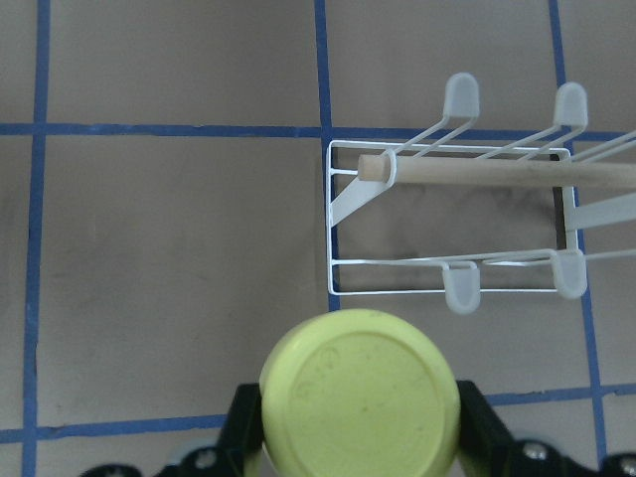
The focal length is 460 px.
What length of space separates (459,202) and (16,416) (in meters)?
0.401

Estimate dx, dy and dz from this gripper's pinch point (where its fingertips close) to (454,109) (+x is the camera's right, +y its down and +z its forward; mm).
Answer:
(63, -130, 98)

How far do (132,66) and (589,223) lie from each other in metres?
0.414

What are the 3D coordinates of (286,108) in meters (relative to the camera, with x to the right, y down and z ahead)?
(-0.029, -0.114, 0.406)

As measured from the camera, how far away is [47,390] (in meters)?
0.353

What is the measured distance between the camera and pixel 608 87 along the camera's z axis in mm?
455

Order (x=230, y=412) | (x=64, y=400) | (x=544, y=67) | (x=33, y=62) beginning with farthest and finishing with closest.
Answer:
(x=544, y=67) > (x=33, y=62) > (x=64, y=400) > (x=230, y=412)

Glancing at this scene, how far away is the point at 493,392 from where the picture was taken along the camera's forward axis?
403mm

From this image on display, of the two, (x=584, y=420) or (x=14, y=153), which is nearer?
(x=14, y=153)

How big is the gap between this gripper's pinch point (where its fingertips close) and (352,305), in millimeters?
234

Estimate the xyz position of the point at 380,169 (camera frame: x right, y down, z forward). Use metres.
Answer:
(0.030, -0.034, 0.229)

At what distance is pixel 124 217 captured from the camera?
0.376 m

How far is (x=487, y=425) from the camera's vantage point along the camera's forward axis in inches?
4.84

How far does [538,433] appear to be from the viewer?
40.4cm

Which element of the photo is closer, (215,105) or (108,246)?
(108,246)

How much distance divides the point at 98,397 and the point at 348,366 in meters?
0.296

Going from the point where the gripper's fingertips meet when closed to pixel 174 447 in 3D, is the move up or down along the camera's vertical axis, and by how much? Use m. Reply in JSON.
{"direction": "down", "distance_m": 0.106}

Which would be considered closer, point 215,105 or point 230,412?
point 230,412

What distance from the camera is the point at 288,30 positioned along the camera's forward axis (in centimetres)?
41.5

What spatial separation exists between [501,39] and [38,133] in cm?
42.3

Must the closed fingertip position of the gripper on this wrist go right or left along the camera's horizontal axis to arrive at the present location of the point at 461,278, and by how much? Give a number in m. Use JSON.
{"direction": "right", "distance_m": 0.064}

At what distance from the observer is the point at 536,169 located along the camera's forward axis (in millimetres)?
241

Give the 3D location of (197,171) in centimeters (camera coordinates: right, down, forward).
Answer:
(-10.3, -5.7, 38.9)

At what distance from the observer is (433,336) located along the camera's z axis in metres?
0.402

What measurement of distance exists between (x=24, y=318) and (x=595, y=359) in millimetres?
487

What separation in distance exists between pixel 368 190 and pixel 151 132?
8.55 inches

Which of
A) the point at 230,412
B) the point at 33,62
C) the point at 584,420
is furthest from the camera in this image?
the point at 584,420
